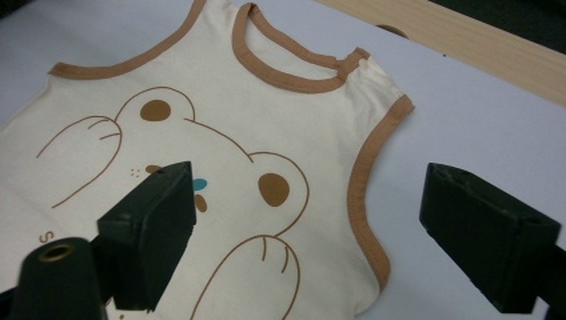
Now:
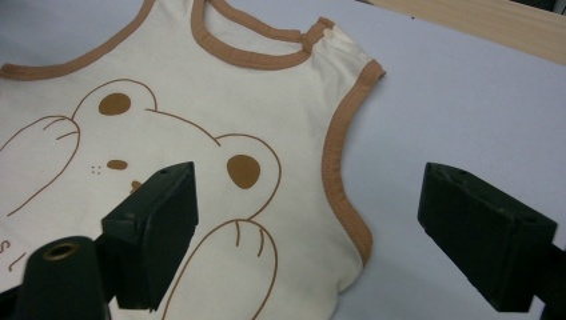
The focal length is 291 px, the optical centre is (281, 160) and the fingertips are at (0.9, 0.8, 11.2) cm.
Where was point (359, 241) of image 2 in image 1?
[378, 269]
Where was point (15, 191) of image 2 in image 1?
[60, 184]
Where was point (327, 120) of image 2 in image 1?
[356, 149]
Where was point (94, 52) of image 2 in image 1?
[139, 58]
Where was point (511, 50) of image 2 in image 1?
[538, 96]
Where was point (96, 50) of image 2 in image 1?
[142, 55]
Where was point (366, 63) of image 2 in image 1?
[397, 97]
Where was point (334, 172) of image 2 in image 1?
[358, 200]
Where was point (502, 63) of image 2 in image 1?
[527, 109]
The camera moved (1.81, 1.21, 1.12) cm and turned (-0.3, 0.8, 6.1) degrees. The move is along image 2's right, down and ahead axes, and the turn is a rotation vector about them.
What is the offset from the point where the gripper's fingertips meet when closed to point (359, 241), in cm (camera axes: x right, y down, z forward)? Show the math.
In image 1: (378, 269)
Lens distortion: small
Corrected for the turn = (378, 269) rotated by (0.3, -0.8, -6.1) degrees = (384, 256)
Parallax in x = 384 - 359 = 25 px
Pixels from centre = 384 - 281 = 103 px
Depth = (focal length * move right - pixels from centre * move ahead) / parallax = (291 * 1.81 - 103 * 1.12) / 25 = (526.71 - 115.36) / 25 = 411.35 / 25 = 16.5 cm
Right of the camera = (x - centre x) * depth / focal length = (359 - 281) * 16.5 / 291 = 4.4 cm
Down from the camera = (y - centre y) * depth / focal length = (241 - 160) * 16.5 / 291 = 4.6 cm
From the fingertips = (right, down, depth) - fingertips = (4.4, 4.6, 16.5) - (0.9, 0.8, 11.2) = (3.5, 3.8, 5.3) cm
Between the fingers? no
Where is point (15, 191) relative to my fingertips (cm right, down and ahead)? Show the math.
In image 1: (60, 184)
Lens distortion: small
Corrected for the turn = (60, 184) rotated by (0.3, -0.8, -6.1) degrees = (57, 207)
Parallax in x = 57 - 15 = 42 px
Pixels from centre = 57 - 281 = -224 px
Depth = (focal length * move right - pixels from centre * move ahead) / parallax = (291 * 1.81 - (-224) * 1.12) / 42 = (526.71 - (-250.88)) / 42 = 777.59 / 42 = 18.5 cm
Right of the camera ~ -17.1 cm
Down from the camera ~ 2.0 cm
From the fingertips = (right, down, depth) - fingertips = (-17.1, 2.0, 18.5) - (0.9, 0.8, 11.2) = (-18.0, 1.2, 7.3) cm
Between the fingers? no
